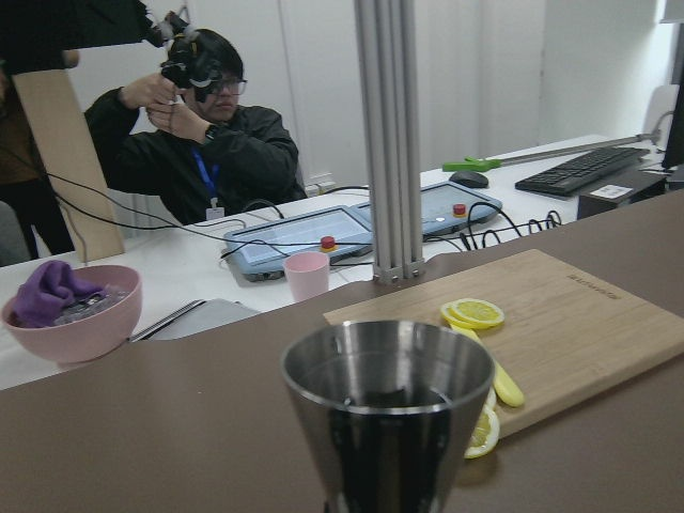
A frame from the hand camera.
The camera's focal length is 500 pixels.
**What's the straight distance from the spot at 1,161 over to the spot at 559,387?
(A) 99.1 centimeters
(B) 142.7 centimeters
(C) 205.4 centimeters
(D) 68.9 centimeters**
(B)

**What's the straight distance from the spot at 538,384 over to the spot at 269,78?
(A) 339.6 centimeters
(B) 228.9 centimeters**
(B)

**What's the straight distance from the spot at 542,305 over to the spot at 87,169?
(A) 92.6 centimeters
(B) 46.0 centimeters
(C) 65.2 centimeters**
(A)

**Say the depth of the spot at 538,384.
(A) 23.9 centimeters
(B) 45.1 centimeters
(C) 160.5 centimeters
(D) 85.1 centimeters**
(B)

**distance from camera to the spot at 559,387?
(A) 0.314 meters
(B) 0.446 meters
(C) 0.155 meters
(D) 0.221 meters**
(B)

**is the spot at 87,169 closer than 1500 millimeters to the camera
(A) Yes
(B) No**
(A)

